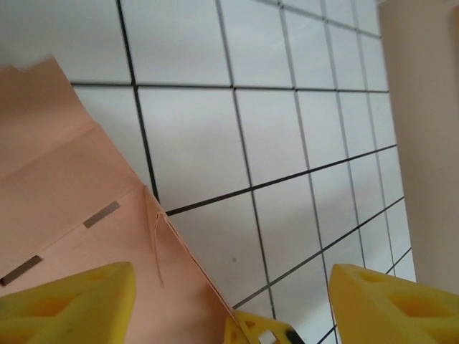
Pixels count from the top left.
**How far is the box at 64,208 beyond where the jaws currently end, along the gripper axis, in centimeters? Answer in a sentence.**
The along-axis distance from the fingertips to the box at 64,208 works out to 6.3 centimeters.

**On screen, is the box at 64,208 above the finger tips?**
Yes.

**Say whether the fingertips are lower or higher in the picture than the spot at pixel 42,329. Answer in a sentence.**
The fingertips are higher in the picture.

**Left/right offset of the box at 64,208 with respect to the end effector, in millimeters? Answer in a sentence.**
The left/right displacement of the box at 64,208 relative to the tool tip is 93 millimeters to the left.

